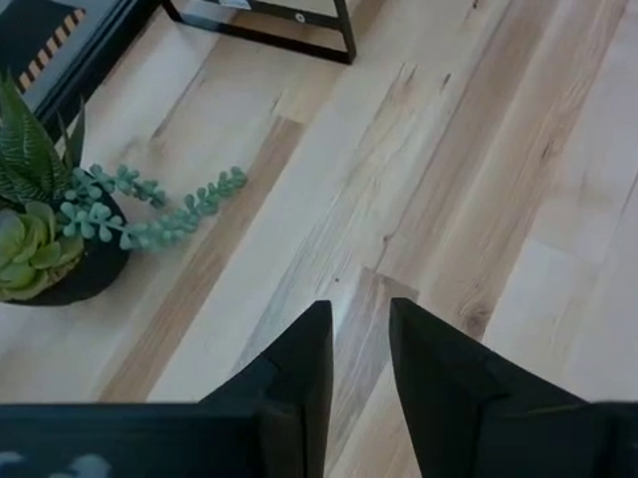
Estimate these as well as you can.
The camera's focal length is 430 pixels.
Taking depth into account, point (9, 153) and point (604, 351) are 36.2cm apart.
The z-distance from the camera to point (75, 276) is 28.0cm.
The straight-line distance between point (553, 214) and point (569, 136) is 5.9cm.
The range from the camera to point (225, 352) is 28.9cm.
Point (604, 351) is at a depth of 23.5cm.
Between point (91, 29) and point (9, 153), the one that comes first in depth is point (9, 153).
